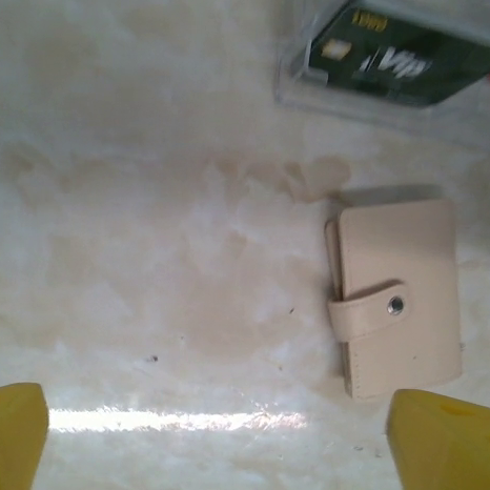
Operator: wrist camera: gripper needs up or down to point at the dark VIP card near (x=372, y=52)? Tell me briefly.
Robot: Should be up.
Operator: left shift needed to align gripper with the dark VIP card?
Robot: Nope
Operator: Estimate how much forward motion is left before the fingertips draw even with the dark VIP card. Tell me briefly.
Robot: Around 5.5 inches to go.
